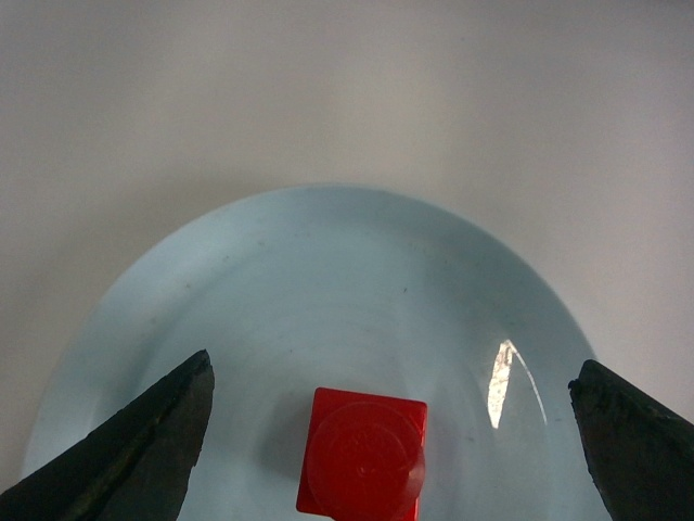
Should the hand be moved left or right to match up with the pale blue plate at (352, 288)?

Left

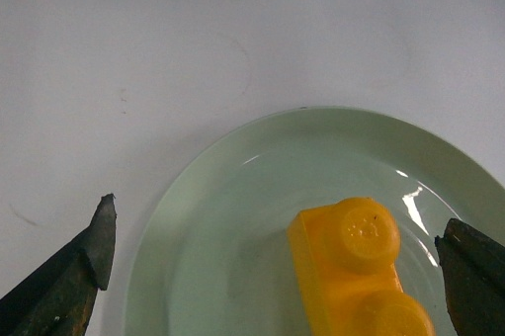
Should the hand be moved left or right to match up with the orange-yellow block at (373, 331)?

Right

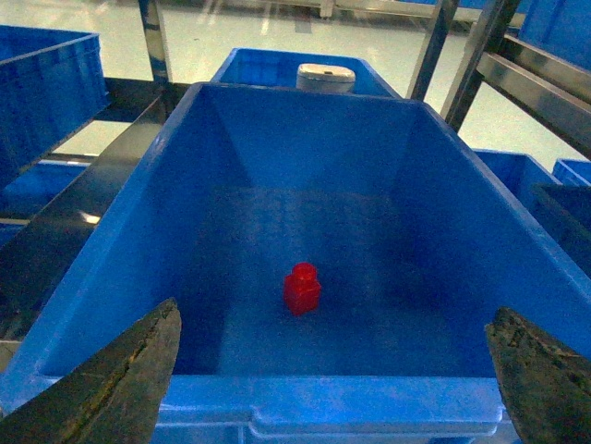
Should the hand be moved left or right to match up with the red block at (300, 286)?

Left

